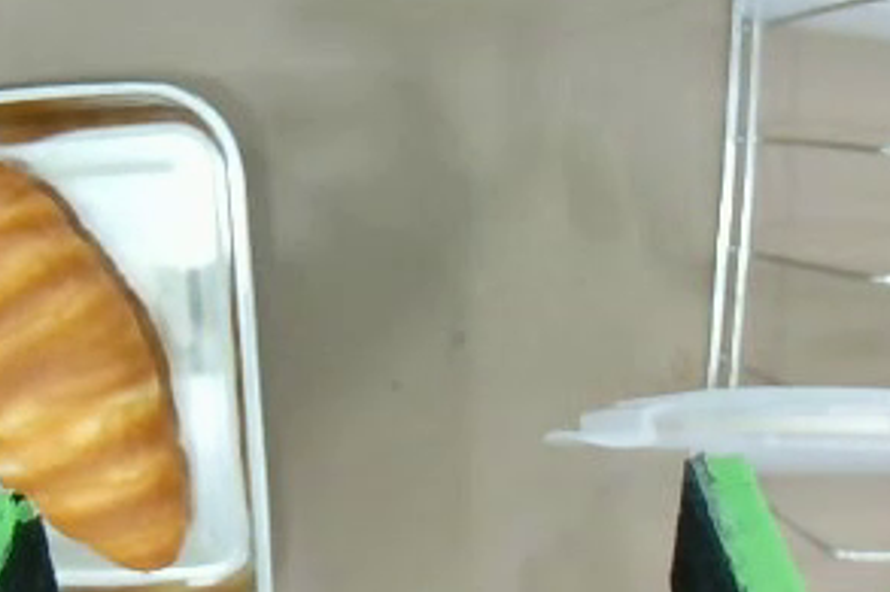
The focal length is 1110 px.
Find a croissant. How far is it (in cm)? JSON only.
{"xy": [50, 350], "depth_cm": 32.7}
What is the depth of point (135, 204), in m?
0.36
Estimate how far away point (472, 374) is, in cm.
36.9
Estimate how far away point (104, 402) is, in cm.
33.2
